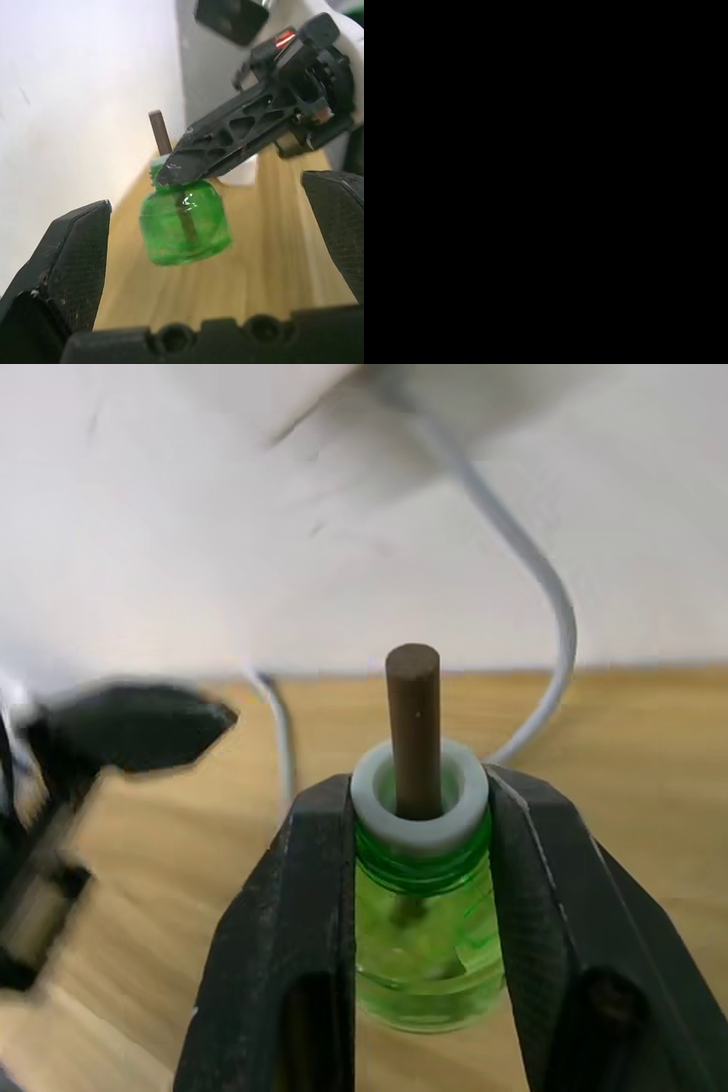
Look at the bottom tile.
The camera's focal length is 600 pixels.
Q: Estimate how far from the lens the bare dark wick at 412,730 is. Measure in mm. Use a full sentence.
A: In this image, the depth of the bare dark wick at 412,730 is roughly 80 mm.
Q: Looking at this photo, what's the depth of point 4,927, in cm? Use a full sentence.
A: In this image, the depth of point 4,927 is roughly 19.6 cm.
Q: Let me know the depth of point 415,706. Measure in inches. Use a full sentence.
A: The range from the camera to point 415,706 is 3.1 in.
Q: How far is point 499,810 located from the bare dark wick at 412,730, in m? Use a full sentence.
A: A string stretched from point 499,810 to the bare dark wick at 412,730 would measure 0.019 m.
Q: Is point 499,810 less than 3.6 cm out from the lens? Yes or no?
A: no
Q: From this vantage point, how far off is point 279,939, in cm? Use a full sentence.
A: The distance between the lens and point 279,939 is 6.3 cm.
